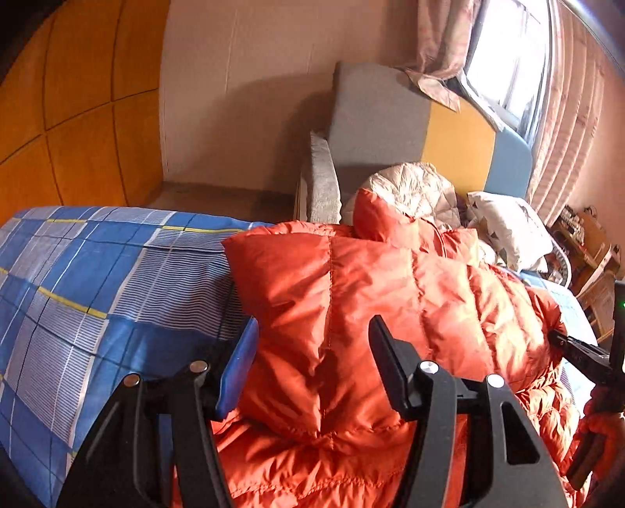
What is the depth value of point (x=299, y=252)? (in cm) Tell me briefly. In camera coordinates, point (x=299, y=252) has a depth of 19.3 cm.
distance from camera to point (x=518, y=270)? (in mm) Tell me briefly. Point (x=518, y=270) appears at a camera distance of 543 mm.
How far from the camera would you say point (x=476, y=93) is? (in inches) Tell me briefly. Looking through the camera, point (x=476, y=93) is about 28.7 in away.
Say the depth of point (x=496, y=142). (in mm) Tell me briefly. The depth of point (x=496, y=142) is 742 mm.
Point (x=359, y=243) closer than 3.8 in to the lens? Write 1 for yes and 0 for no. 0
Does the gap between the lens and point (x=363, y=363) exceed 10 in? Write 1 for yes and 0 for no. 0
